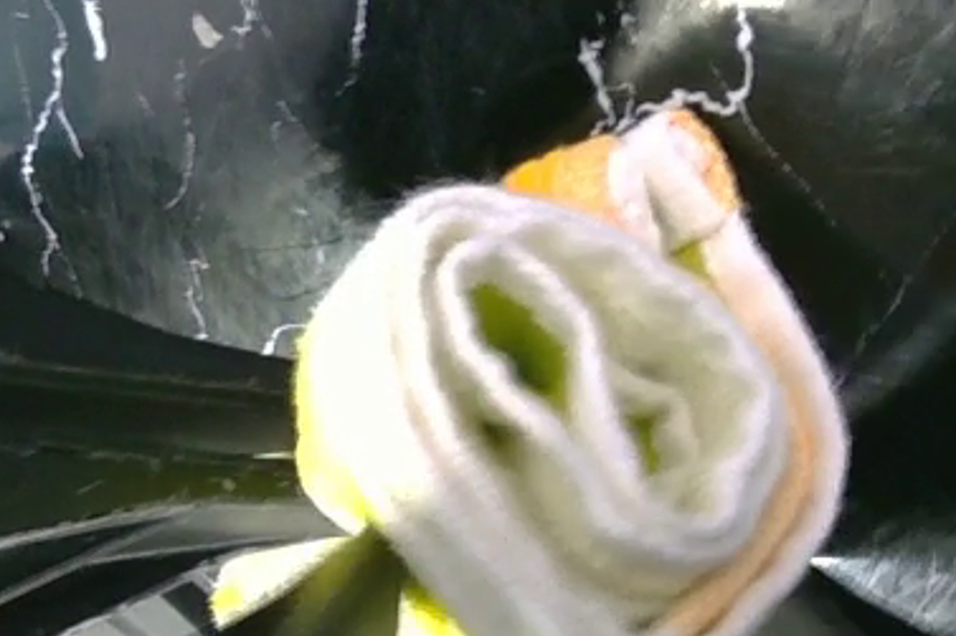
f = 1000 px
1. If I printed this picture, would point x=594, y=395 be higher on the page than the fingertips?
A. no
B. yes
B
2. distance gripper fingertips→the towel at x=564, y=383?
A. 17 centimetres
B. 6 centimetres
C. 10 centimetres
B
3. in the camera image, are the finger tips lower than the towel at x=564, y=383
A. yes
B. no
A
